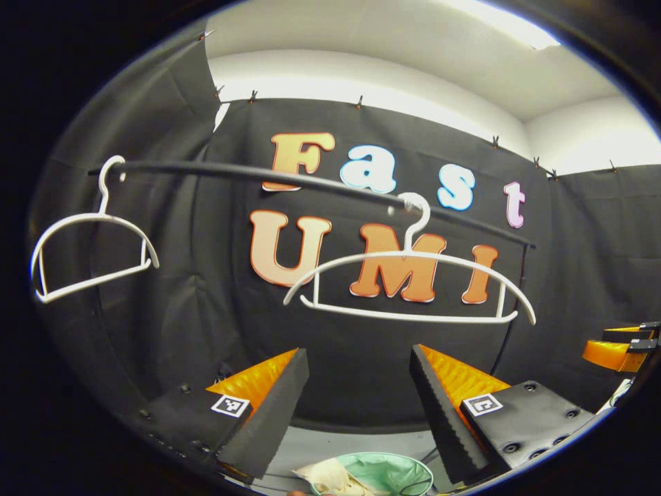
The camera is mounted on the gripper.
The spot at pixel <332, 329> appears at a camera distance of 33.9 in.
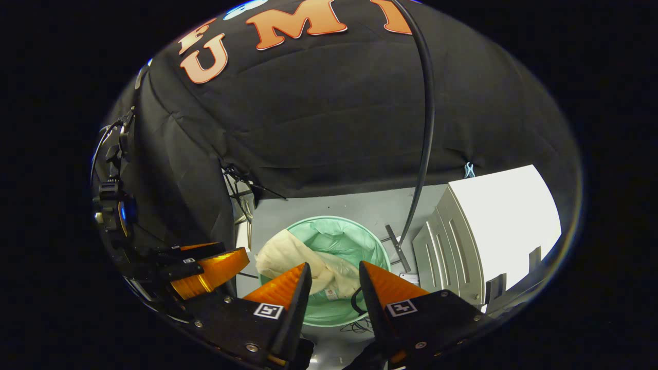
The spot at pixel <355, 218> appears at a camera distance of 42.9 in.
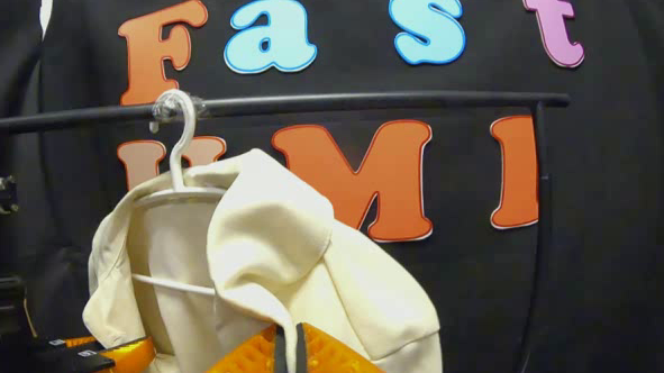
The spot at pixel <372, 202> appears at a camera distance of 34.7 in.
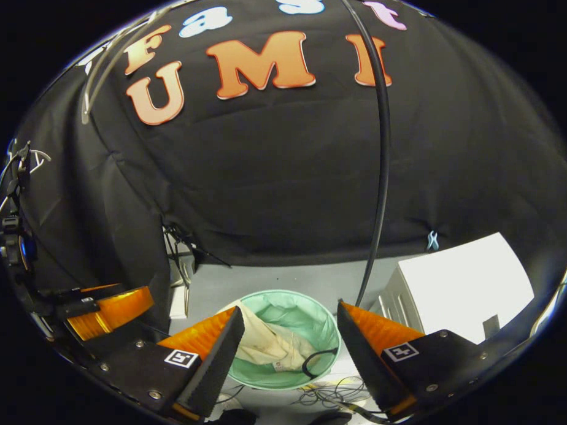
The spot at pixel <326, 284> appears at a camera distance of 45.7 in.
